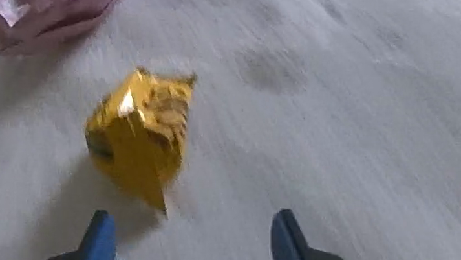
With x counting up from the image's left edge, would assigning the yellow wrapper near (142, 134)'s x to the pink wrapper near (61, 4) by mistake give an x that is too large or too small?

Too large

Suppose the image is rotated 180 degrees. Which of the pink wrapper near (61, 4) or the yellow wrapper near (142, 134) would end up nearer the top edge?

The yellow wrapper

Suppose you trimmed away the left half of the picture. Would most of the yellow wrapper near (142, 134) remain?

No

